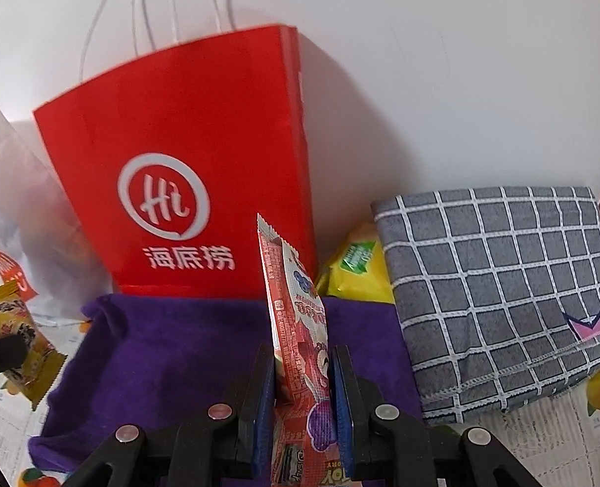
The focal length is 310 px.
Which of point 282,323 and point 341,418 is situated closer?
point 341,418

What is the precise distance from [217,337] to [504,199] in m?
0.348

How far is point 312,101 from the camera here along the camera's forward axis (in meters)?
0.278

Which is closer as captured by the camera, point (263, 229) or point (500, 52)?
point (263, 229)

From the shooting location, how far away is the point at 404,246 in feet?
0.923

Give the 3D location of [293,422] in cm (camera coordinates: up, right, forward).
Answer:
(-5.9, -0.2, 8.9)

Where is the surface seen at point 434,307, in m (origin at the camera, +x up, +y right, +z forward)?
(-0.053, 0.117, 0.241)

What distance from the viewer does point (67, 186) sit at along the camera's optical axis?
0.220m

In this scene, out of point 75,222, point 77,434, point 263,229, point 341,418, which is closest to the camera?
point 341,418

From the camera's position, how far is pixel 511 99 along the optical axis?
0.806ft

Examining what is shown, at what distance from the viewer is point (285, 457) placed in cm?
8.1

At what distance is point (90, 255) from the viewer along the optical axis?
0.301 metres

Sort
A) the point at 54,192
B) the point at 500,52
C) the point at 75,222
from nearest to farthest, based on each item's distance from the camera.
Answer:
the point at 500,52 → the point at 54,192 → the point at 75,222

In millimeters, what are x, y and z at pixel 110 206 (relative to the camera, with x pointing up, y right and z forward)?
(37, -169, 235)

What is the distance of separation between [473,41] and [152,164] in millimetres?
314

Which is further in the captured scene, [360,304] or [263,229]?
[360,304]

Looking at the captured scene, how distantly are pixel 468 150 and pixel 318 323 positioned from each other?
0.938ft

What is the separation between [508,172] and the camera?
297 mm

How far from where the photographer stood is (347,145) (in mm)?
303

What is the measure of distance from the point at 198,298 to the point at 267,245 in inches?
7.96

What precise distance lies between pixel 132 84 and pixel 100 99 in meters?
0.032

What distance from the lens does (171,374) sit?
10.32 inches

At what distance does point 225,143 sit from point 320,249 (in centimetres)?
20.2
